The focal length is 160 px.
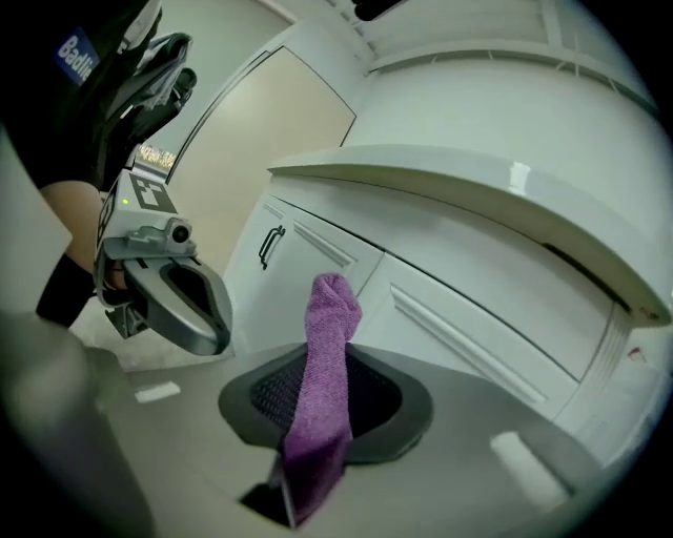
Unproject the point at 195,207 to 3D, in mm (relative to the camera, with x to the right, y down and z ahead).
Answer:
(-809, -339, 705)

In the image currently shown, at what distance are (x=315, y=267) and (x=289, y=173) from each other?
1.294 feet

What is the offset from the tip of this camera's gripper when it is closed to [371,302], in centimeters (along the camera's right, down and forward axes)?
(5.5, -0.5, 10.0)

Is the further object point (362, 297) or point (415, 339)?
point (362, 297)

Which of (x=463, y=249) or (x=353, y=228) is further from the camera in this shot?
(x=353, y=228)

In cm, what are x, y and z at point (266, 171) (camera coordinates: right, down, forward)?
(-45.6, -62.3, 90.7)

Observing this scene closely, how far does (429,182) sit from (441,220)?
4.9 cm

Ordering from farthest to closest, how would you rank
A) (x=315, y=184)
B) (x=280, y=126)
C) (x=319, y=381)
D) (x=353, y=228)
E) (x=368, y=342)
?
(x=280, y=126), (x=315, y=184), (x=353, y=228), (x=368, y=342), (x=319, y=381)

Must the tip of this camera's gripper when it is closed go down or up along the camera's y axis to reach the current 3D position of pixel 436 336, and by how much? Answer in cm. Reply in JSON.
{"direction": "down", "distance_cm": 2.4}

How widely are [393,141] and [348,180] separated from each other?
922 millimetres

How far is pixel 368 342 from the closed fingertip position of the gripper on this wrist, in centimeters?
11.2

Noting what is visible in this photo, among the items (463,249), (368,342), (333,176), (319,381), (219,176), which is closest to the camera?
(319,381)

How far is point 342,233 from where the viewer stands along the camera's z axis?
27.1 centimetres

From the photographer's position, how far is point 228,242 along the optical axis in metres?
0.90

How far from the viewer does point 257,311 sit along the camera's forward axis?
40.2cm

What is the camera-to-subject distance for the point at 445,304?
150 mm

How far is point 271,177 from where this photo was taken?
62.9 cm

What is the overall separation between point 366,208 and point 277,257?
260 millimetres

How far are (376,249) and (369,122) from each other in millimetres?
1499

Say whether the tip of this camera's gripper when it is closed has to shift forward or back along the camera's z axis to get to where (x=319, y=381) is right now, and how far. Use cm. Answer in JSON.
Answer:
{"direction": "back", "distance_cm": 3.0}

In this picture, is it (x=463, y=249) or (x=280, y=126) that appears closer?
(x=463, y=249)

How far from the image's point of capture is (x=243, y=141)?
0.75m

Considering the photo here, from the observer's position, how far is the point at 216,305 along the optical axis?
10.4cm

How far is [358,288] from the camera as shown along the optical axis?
0.740 feet

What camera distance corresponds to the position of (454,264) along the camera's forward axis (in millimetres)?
155

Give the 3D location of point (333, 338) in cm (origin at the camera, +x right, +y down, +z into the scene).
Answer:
(-0.1, 4.5, 9.4)

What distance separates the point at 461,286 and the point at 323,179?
0.35 metres
